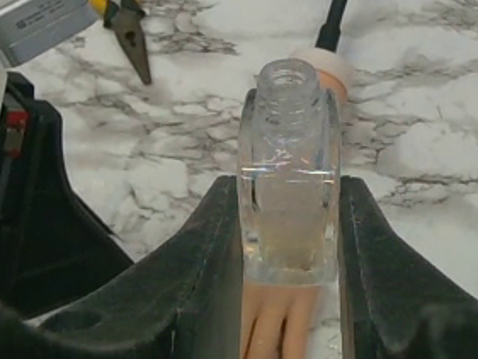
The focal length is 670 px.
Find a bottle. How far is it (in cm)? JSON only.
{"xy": [288, 157], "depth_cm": 12.9}
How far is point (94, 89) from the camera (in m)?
0.501
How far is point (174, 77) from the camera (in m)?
0.507
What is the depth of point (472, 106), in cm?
48.9
